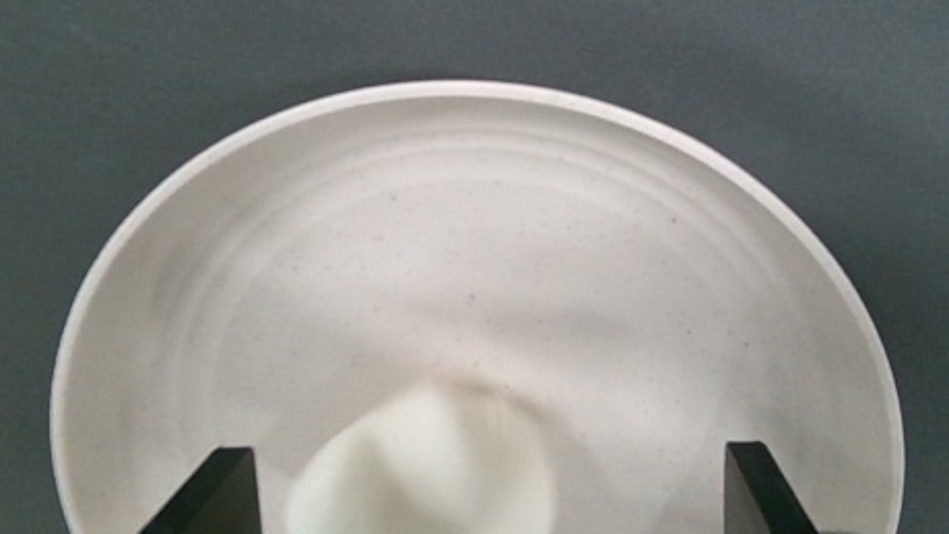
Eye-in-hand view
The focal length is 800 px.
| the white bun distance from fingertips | 5.8 centimeters. |
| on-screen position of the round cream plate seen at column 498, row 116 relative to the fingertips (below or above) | Above. |
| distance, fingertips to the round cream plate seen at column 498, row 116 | 8.0 centimeters. |
